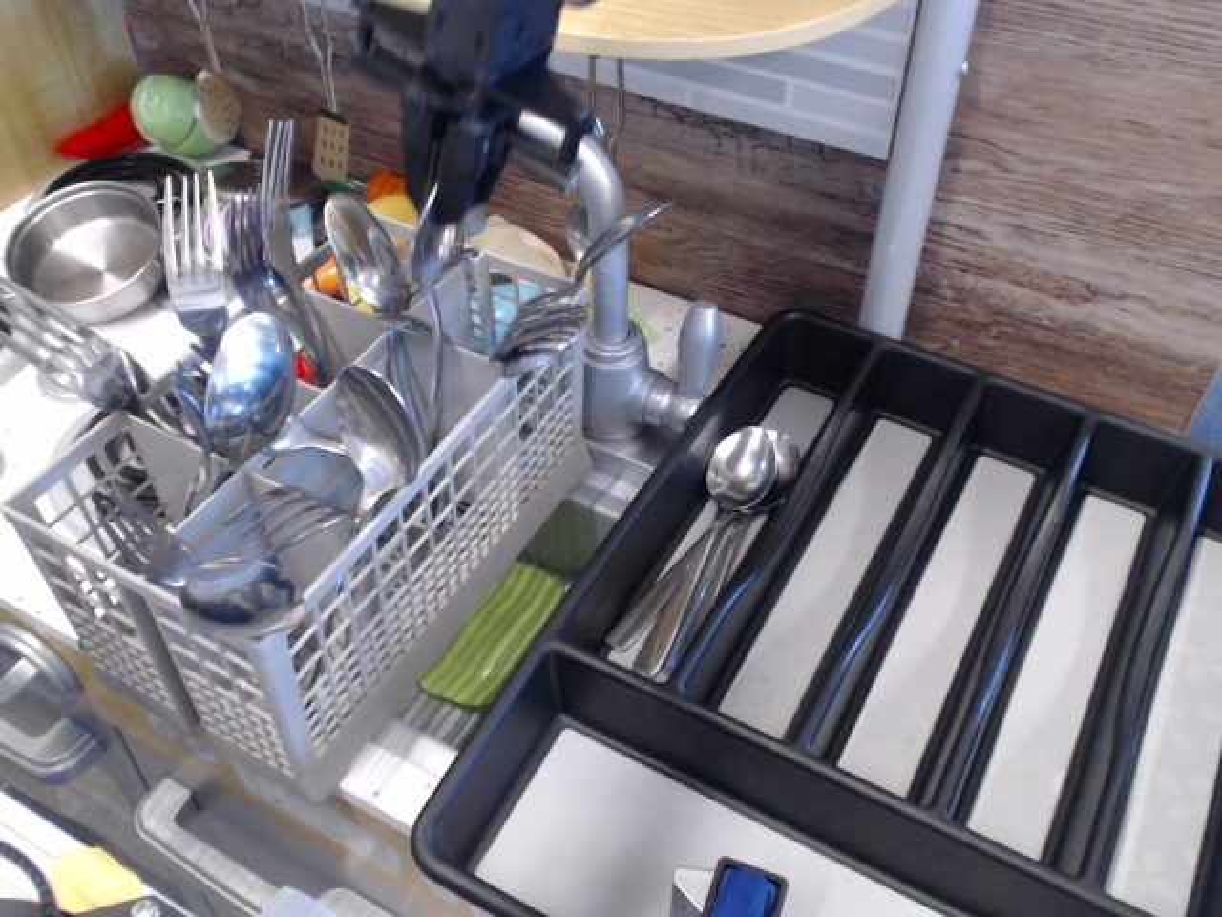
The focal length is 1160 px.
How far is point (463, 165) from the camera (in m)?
0.429
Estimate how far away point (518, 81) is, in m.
0.415
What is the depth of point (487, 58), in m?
0.400
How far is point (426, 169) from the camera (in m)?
0.446
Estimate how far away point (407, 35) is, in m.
0.416
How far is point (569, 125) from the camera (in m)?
0.405
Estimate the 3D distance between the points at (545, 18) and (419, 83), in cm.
5.1
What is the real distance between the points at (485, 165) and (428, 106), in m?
0.029
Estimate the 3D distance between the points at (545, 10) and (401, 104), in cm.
6.2
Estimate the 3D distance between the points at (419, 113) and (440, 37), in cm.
3.1
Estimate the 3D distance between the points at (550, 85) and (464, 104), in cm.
3.4
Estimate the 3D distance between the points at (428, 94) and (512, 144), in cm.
3.6
